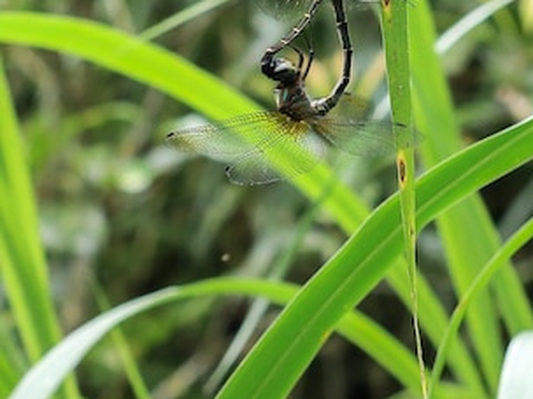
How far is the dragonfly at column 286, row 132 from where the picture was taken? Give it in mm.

432

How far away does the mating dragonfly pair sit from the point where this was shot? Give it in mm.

439

